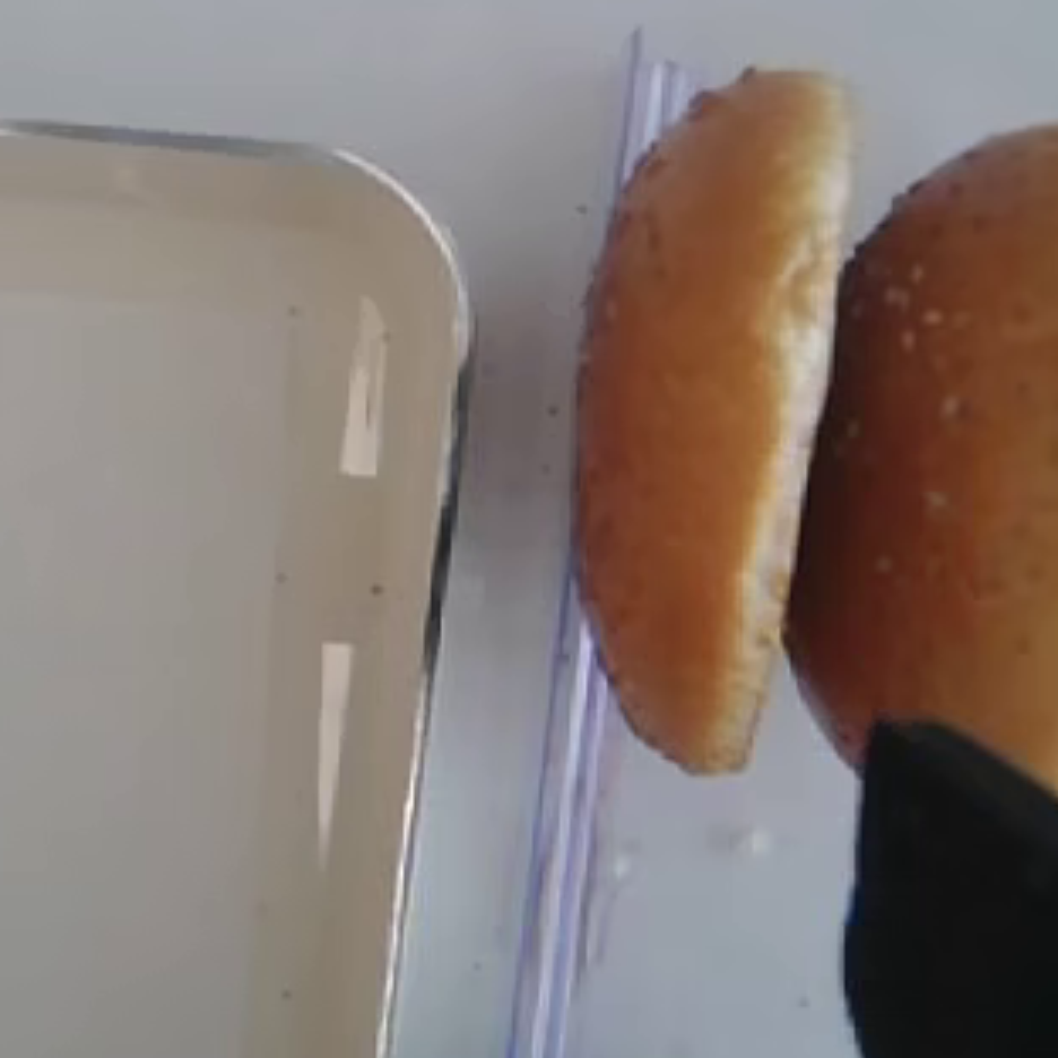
Roughly how far is the tray at 8,459 from the bun at 710,323 in the actual scene?
1: 15 centimetres
2: 30 centimetres
3: 63 centimetres
4: 7 centimetres
Answer: 1
Give an estimate of the overall length of the bun at 710,323.
1: 2 centimetres
2: 8 centimetres
3: 16 centimetres
4: 4 centimetres
Answer: 2
Would you say the tray at 8,459 or the bun at 710,323 is farther from the camera?
1: the bun
2: the tray
Answer: 2
